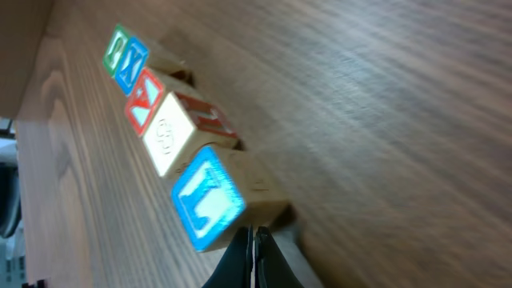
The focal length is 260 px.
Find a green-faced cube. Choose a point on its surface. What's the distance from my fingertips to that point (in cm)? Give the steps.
Where the fingertips would meet: at (252, 238), depth ≈ 9.5 cm
Green-faced cube: at (113, 55), depth ≈ 17.2 cm
Forward = object depth − fingertip depth = 17.2 − 9.5 = 7.7 cm
Right of the fingertips ≈ -9.3 cm
Down from the fingertips ≈ -9.3 cm
Straight-line distance = √(forward² + right² + down²) = √(7.7² + (-9.3)² + (-9.3)²) = 15.2 cm
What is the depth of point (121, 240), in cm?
19.1
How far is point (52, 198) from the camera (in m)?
0.303
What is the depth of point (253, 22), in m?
0.137
